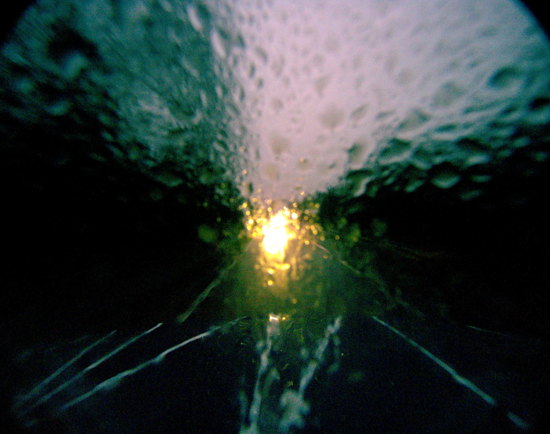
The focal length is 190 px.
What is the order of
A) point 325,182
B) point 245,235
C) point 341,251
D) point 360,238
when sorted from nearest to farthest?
1. point 341,251
2. point 360,238
3. point 245,235
4. point 325,182

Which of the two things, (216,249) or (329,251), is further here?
(216,249)

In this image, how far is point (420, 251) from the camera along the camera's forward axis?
28.3 ft

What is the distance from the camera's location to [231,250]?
397 inches

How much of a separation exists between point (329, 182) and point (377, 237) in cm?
3957

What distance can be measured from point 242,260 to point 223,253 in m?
1.81

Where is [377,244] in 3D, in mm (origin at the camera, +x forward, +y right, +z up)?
(10558, 5565, -1378)

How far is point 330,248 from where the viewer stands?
9.63 metres

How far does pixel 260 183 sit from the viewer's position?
19.7 metres

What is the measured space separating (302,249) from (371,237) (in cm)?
756

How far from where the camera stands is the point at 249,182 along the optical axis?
18.4 metres

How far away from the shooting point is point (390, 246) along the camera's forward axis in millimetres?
9641

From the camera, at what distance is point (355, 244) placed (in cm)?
1096

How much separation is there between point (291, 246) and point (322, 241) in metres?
2.63

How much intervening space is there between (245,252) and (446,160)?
25.8m

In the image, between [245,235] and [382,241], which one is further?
[245,235]

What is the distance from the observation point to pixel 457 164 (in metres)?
22.7

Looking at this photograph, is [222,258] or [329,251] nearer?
[222,258]

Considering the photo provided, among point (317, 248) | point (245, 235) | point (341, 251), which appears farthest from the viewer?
point (245, 235)

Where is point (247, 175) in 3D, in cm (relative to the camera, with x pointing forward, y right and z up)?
(1865, -272, 425)

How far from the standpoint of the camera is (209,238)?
54.7ft

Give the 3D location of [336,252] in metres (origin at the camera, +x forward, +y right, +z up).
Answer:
(8.81, 2.76, -1.50)

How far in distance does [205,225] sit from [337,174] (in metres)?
37.1
